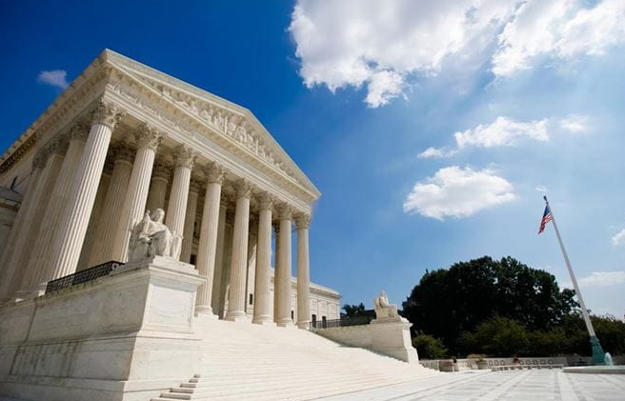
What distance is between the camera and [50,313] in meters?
11.3

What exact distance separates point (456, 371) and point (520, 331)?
60.5 ft

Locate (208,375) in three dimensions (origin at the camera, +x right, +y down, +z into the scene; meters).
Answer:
(-2.80, 4.70, 8.59)

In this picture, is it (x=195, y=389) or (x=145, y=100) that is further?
(x=145, y=100)

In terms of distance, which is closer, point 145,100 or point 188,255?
point 145,100

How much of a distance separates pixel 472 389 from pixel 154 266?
422 inches

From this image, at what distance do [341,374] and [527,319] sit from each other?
47.9 meters

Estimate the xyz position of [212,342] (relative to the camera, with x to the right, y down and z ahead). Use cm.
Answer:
(-382, 543, 1230)

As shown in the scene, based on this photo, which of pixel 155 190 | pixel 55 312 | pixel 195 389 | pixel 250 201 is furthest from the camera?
pixel 250 201

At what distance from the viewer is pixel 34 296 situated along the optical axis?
12.4 m

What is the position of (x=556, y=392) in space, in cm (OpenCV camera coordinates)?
(683, 540, 901)

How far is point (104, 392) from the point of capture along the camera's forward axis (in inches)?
292

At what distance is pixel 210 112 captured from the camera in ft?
74.8

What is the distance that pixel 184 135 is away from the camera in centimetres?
2017

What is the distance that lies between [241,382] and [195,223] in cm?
2022

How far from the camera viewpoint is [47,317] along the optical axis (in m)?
11.3

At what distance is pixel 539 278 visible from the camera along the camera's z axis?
49304 mm

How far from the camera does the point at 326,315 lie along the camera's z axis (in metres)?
46.4

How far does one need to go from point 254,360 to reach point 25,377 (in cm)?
727

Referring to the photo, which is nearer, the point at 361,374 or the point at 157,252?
the point at 157,252

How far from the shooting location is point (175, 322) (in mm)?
8670

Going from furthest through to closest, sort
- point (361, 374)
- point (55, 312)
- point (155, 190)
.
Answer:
point (155, 190) → point (361, 374) → point (55, 312)

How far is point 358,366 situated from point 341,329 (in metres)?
7.59
